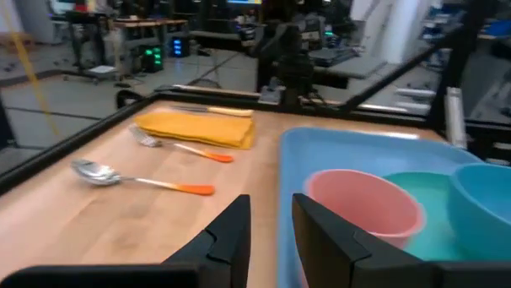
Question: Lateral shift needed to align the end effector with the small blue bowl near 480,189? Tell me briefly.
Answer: Should be 27.4 centimeters to the right.

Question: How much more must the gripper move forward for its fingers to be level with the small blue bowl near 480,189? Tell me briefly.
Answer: It's 19.6 centimeters.

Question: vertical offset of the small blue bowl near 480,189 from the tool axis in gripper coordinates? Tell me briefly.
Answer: Move 9.5 centimeters down.

